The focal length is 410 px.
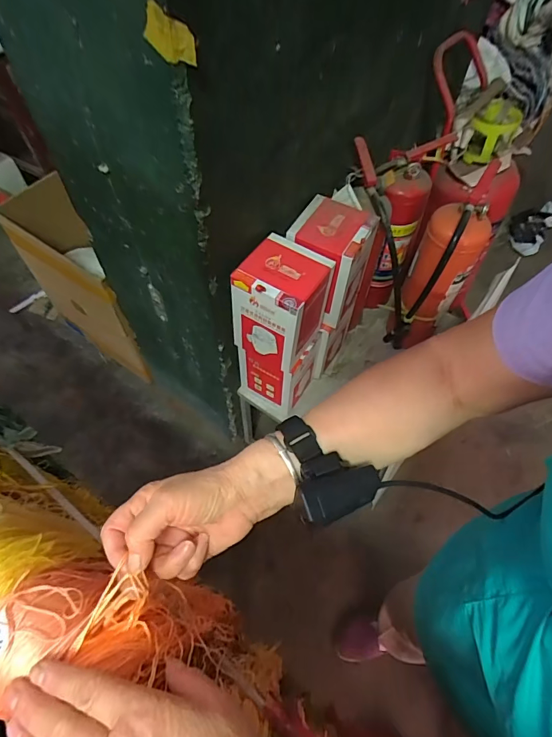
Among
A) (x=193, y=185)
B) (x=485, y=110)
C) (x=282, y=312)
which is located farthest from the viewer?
(x=485, y=110)

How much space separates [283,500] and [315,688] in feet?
3.659

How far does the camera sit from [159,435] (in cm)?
156.5

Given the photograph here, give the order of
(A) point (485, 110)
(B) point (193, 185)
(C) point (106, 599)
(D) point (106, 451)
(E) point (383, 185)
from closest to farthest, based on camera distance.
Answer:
(C) point (106, 599) < (B) point (193, 185) < (E) point (383, 185) < (A) point (485, 110) < (D) point (106, 451)

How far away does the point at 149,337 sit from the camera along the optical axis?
123.1 cm

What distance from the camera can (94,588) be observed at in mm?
343

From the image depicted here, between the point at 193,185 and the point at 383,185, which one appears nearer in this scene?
the point at 193,185

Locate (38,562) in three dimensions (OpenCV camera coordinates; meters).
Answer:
(-0.192, 0.156, 0.330)

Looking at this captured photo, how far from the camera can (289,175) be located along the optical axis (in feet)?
2.994

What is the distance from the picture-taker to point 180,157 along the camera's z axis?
57.3 cm

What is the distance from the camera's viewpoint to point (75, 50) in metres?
0.543

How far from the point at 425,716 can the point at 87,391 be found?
153.6 centimetres

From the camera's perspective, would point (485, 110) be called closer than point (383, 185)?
No

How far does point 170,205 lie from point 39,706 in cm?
62.7

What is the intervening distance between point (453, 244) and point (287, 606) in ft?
3.569

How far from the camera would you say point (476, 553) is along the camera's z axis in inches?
17.49

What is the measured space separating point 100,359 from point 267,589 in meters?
1.110

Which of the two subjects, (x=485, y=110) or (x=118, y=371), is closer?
(x=485, y=110)

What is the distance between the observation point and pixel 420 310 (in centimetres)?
108.3

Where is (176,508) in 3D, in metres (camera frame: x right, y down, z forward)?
(-0.076, 0.106, 0.313)

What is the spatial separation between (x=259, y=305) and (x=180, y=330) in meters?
0.319

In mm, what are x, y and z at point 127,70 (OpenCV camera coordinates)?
(-184, -371, 511)

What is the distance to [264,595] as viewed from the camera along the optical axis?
1223 mm
